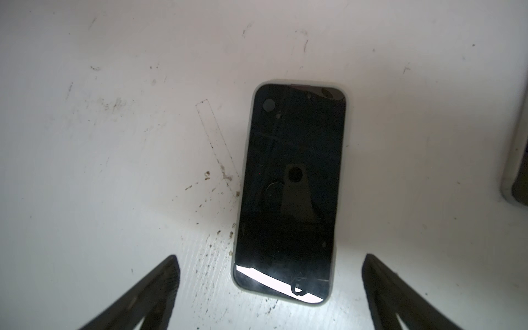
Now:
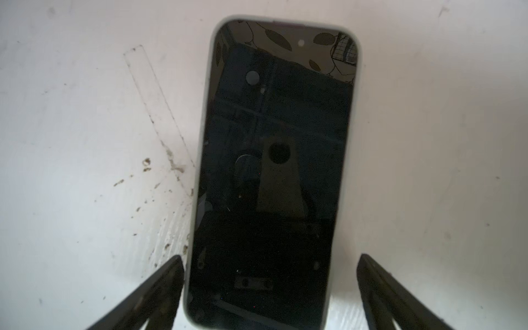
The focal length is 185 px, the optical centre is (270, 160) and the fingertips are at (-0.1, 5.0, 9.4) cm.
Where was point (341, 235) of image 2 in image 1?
[340, 224]
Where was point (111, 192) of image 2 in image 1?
[183, 194]
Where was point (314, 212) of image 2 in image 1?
[320, 216]
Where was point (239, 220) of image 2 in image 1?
[268, 220]
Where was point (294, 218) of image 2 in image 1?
[307, 222]
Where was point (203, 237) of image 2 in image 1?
[243, 230]
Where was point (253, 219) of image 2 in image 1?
[277, 221]
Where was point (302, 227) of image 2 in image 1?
[312, 227]
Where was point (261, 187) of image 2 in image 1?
[283, 200]
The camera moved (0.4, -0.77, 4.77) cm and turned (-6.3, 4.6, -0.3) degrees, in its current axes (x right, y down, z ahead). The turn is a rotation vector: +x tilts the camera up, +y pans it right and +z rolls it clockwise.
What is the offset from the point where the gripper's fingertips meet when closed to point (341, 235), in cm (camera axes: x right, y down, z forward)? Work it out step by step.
In image 1: (340, 224)
Lens distortion: small
With the camera's turn undone = (340, 224) rotated by (6.3, -4.6, 0.3) degrees = (321, 201)
Parallax in y = 201 - 235 = -34 px
Pixels from centre = 201 - 160 = 41 px
Depth = (focal length × move down - pixels from centre × move ahead) / parallax = (185 × (-0.77) - 41 × 4.77) / (-34) = (-142.45 - 195.57) / (-34) = -338.02 / (-34) = 9.9 cm
Right of the camera ≈ 3.8 cm
Down from the camera ≈ 3.7 cm
From the fingertips = (right, down, depth) - fingertips = (3.8, 3.7, 9.9) - (-0.1, 5.0, 9.4) = (3.9, -1.3, 0.5) cm
If I closed now, would that point be between the fingertips? maybe
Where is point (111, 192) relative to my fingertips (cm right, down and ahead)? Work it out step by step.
In image 1: (183, 194)
Lens distortion: small
With the camera's turn undone = (183, 194) rotated by (6.3, -4.6, 0.3) degrees = (165, 174)
Parallax in x = 165 - 111 = 54 px
Pixels from centre = 165 - 270 = -105 px
Depth = (focal length × move right - pixels from centre × move ahead) / parallax = (185 × 0.4 - (-105) × 4.77) / 54 = (74 - (-500.85)) / 54 = 574.85 / 54 = 10.6 cm
Right of the camera = (x - centre x) × depth / focal length = (111 - 270) × 10.6 / 185 = -9.1 cm
Down from the camera = (y - centre y) × depth / focal length = (192 - 160) × 10.6 / 185 = 1.8 cm
From the fingertips = (right, down, depth) - fingertips = (-9.1, 1.8, 10.6) - (-0.1, 5.0, 9.4) = (-9.0, -3.2, 1.2) cm
If I closed now, would that point be between the fingertips? no
